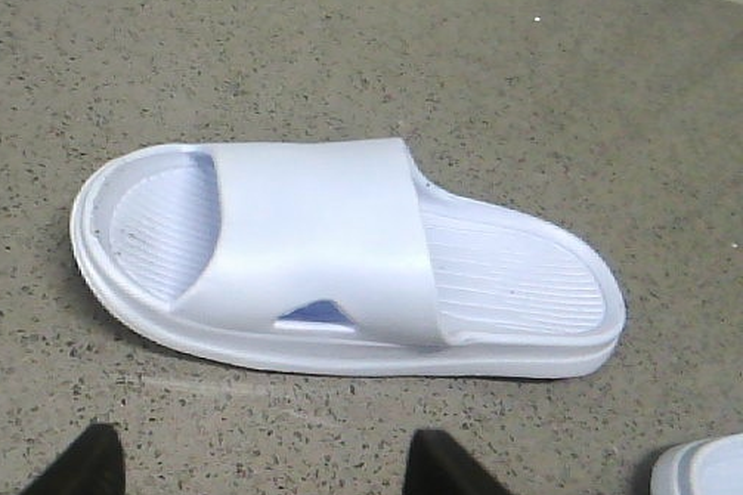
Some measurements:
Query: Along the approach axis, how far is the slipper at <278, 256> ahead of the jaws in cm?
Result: 14
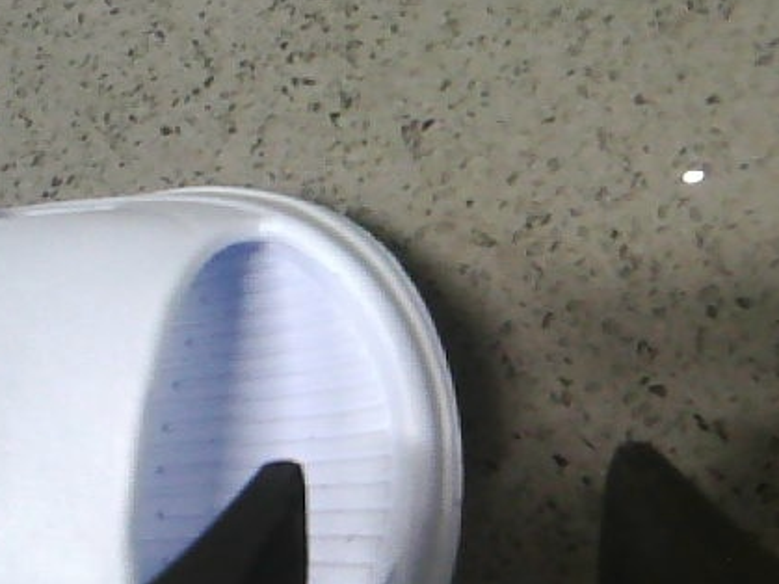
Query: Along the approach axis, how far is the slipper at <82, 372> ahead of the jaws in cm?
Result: 4
